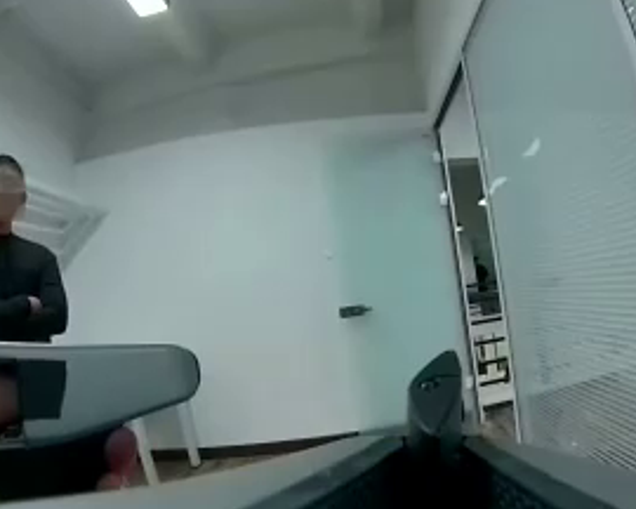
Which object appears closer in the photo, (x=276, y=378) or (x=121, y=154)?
(x=276, y=378)

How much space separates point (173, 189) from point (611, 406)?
3.230 metres

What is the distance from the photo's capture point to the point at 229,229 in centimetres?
290.7

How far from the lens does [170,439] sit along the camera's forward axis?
283.8cm

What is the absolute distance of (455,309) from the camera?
2.514 meters

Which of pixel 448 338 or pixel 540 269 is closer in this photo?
pixel 540 269

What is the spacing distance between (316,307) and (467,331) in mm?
1163

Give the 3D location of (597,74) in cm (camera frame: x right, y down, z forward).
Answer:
(68.3, -49.3, 67.0)

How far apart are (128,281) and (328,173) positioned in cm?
188.6

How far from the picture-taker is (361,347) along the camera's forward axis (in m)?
2.625

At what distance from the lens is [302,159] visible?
2857mm

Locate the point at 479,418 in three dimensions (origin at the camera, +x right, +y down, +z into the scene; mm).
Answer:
(1214, 1332, 2460)

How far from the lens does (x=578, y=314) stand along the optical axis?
2.971 ft

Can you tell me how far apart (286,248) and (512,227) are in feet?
5.871

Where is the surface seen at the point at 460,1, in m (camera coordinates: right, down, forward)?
(0.658, -1.370, 1.559)

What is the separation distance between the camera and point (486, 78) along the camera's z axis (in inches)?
56.70

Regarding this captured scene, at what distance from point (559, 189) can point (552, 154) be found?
12.7 cm

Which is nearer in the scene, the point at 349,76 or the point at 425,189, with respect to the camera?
the point at 425,189

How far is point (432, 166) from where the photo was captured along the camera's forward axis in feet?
8.681

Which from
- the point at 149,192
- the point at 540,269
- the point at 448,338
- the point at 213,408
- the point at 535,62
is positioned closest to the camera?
the point at 535,62

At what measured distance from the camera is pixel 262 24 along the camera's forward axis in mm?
3031

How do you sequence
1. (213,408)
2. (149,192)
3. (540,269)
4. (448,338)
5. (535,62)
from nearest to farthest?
(535,62) → (540,269) → (448,338) → (213,408) → (149,192)

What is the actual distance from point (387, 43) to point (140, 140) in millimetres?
2347
